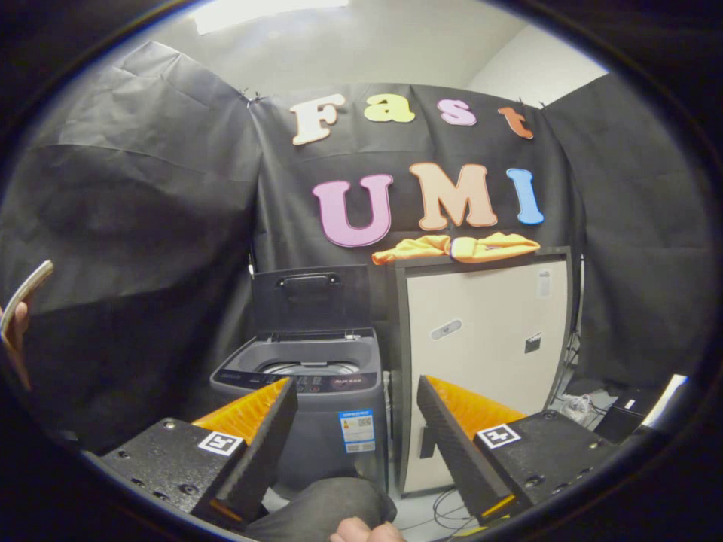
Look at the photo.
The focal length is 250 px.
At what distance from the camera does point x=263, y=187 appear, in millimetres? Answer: 886 mm.
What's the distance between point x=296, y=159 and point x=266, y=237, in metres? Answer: It's about 0.399 m.
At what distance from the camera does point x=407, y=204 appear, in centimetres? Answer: The camera is 89.0 cm from point x=407, y=204.
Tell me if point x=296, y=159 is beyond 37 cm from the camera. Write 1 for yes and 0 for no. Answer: 1
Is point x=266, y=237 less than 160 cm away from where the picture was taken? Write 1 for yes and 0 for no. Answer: 1
